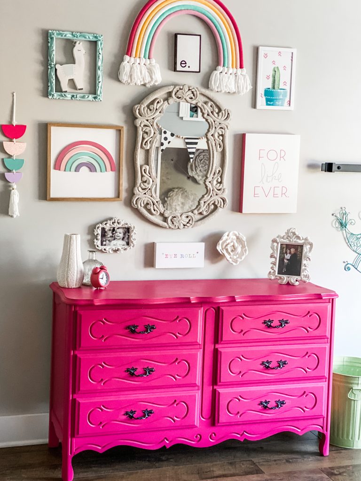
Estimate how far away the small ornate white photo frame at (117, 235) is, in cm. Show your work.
Endpoints: (93, 233), (136, 233)
Actual span: about 21.6 cm
Span in the image = 136 - 93 = 43 px
Focal length: about 570 px
Depth = focal length * actual span / span in the image = 570 * 21.6 / 43 = 286.3 cm
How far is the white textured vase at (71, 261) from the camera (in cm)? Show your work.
Endpoints: (70, 234), (70, 288)
Actual span: about 25.2 cm
Span in the image = 288 - 234 = 54 px
Depth = focal length * actual span / span in the image = 570 * 25.2 / 54 = 266.0 cm
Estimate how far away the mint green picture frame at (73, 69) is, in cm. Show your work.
Endpoints: (75, 31), (75, 100)
Actual span: about 33.2 cm
Span in the image = 100 - 31 = 69 px
Depth = focal length * actual span / span in the image = 570 * 33.2 / 69 = 274.3 cm
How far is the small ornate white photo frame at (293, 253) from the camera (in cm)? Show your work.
Endpoints: (290, 228), (291, 285)
Actual span: about 29.5 cm
Span in the image = sqrt((291 - 290)^2 + (285 - 228)^2) = 57 px
Depth = focal length * actual span / span in the image = 570 * 29.5 / 57 = 295.0 cm
